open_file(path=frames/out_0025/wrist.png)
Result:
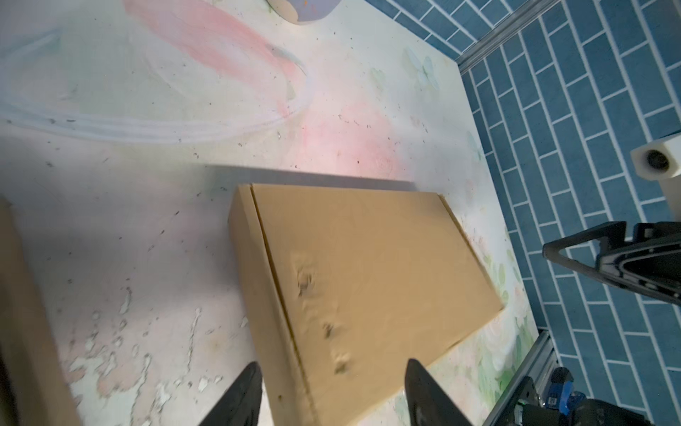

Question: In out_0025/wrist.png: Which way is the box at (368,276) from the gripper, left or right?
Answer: right

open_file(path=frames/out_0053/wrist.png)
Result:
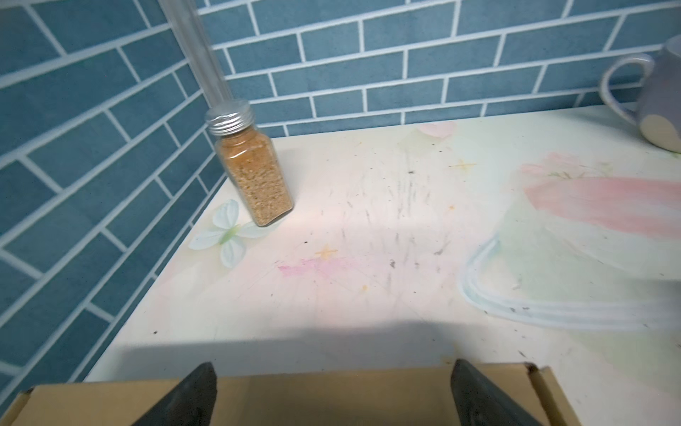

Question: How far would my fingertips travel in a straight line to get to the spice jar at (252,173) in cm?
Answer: 19.6 cm

